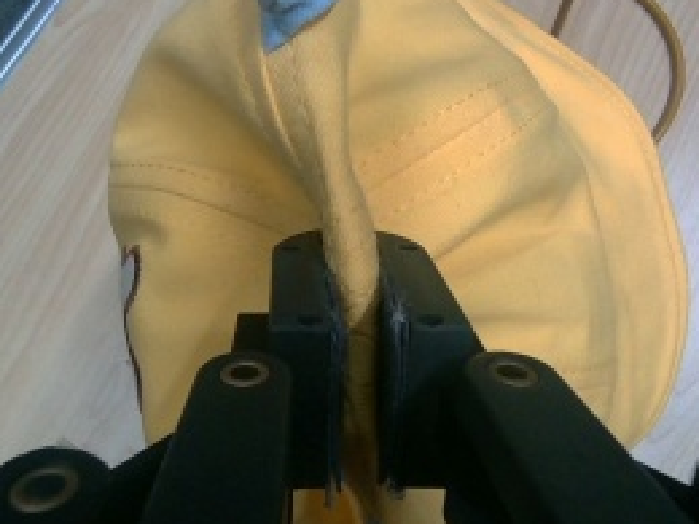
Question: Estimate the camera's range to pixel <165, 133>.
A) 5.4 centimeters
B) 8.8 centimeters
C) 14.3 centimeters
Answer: C) 14.3 centimeters

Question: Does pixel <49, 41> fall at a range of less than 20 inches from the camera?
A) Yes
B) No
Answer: A) Yes

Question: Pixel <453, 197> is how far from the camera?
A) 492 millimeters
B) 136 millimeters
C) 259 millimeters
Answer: B) 136 millimeters

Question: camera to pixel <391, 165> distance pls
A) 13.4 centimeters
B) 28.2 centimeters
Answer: A) 13.4 centimeters

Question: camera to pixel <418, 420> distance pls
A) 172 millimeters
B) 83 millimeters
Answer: B) 83 millimeters

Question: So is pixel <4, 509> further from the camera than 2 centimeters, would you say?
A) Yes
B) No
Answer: A) Yes

